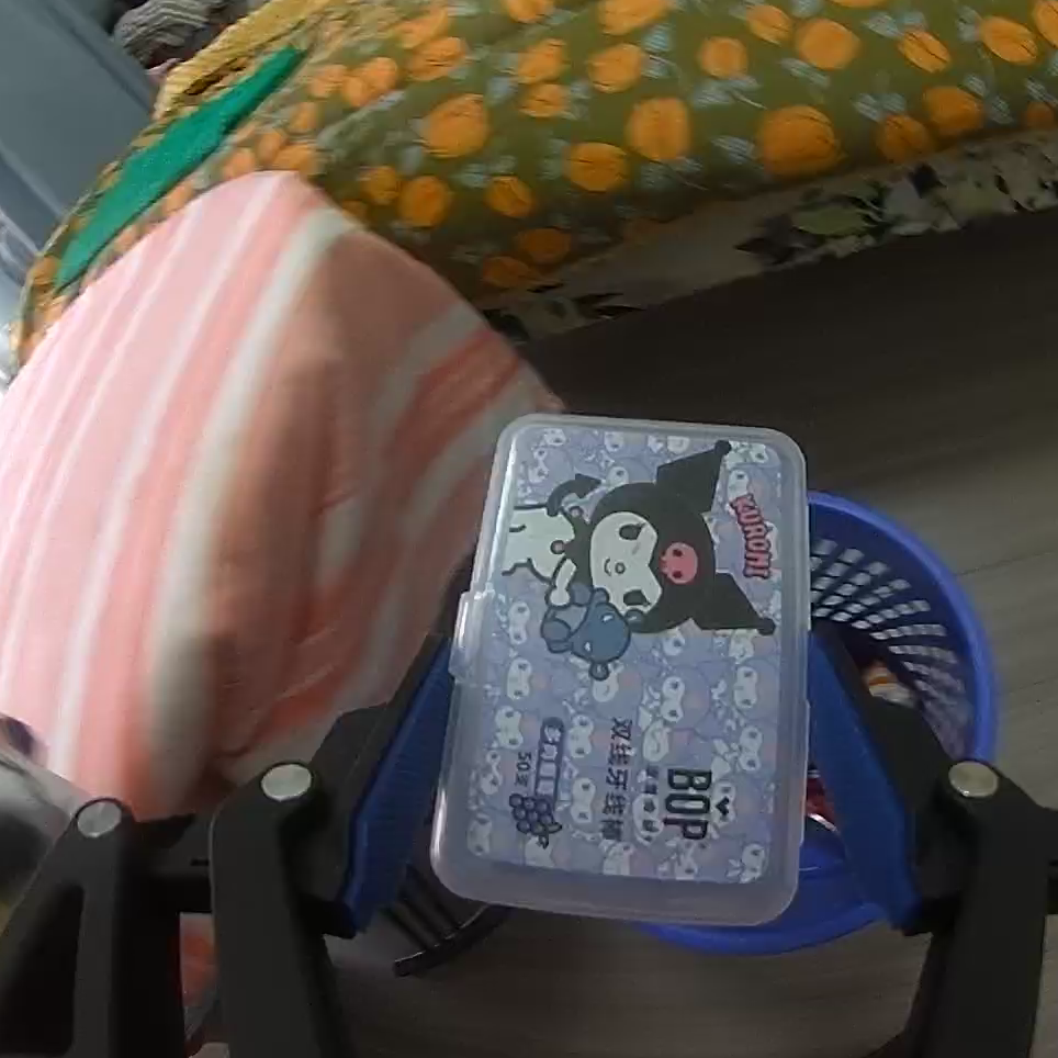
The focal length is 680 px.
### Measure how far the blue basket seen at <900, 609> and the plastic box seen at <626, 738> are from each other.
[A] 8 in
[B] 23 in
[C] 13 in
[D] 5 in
C

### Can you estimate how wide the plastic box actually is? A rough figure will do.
2 in.

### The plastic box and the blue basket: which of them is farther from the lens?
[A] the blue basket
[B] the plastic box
A

